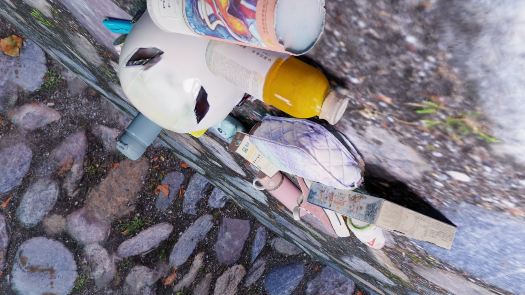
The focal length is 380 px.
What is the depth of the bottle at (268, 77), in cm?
47.2
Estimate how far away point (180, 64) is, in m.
0.570
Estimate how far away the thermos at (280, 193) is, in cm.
111.1
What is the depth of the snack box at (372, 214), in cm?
65.4
